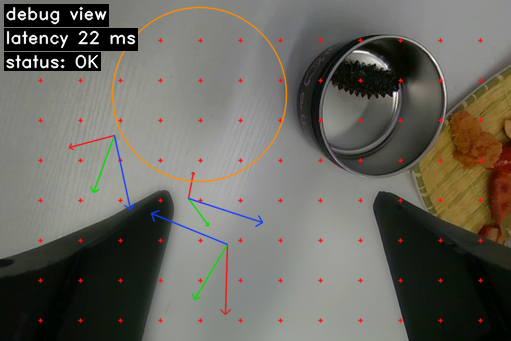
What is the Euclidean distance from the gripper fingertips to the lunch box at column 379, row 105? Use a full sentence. Right now, the lunch box at column 379, row 105 is 9.1in from the gripper tips.
